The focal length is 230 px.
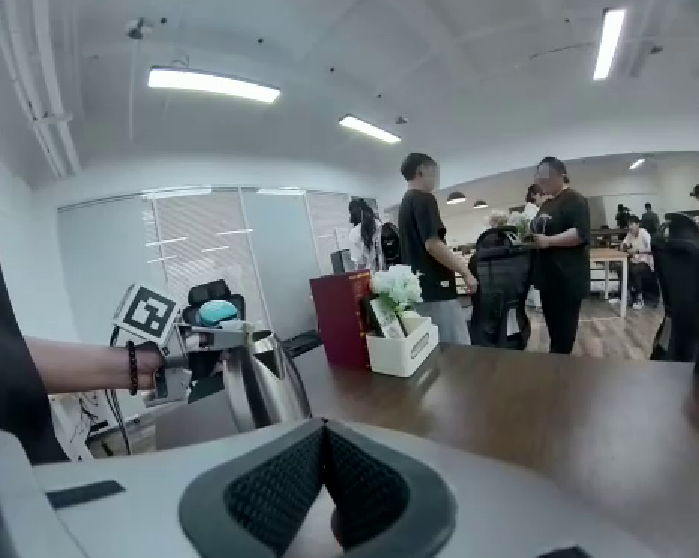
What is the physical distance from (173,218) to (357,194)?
3.420 metres

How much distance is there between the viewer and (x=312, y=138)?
12.202ft

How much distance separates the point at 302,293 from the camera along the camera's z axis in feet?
11.057

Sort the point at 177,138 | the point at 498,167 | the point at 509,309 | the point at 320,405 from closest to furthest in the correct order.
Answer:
the point at 320,405, the point at 509,309, the point at 177,138, the point at 498,167

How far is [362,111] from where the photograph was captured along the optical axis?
11.608 ft

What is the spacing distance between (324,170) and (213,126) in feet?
6.562

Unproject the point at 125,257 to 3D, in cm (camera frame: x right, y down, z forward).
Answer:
(-233.5, -31.2, 175.9)

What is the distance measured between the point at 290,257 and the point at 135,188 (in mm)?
2188

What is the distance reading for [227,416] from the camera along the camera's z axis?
44.1cm

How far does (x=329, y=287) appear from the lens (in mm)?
638

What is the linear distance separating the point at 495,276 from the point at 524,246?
0.776 ft

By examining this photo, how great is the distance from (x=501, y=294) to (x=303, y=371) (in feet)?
4.001

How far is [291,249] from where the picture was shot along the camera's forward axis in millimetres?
3326

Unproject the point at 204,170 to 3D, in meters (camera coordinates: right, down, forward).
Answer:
(-1.797, -1.444, 2.471)

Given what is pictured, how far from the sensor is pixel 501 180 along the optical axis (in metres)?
3.793

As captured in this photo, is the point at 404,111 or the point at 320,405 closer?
the point at 320,405

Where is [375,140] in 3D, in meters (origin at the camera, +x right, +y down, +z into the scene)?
(0.569, -2.861, 4.404)

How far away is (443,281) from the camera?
1.241 meters

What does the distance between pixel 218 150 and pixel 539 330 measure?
4531mm

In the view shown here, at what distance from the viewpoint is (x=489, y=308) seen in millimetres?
1260

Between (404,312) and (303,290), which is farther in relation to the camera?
(303,290)

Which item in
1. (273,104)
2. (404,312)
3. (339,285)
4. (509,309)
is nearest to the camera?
(339,285)

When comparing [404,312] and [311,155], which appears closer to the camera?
[404,312]
